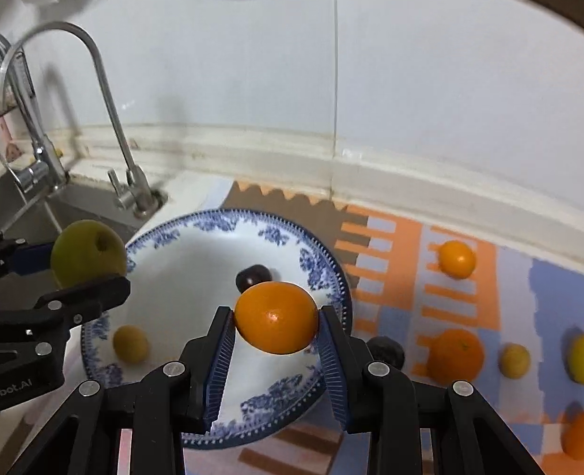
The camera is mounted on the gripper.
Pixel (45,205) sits 378 mm from the camera.
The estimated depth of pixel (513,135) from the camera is 209 mm.
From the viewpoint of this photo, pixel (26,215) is 363 mm away.
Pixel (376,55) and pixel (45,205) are 551 mm apart.
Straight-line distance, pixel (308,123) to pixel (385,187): 106 mm.
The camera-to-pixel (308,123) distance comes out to 293 mm.
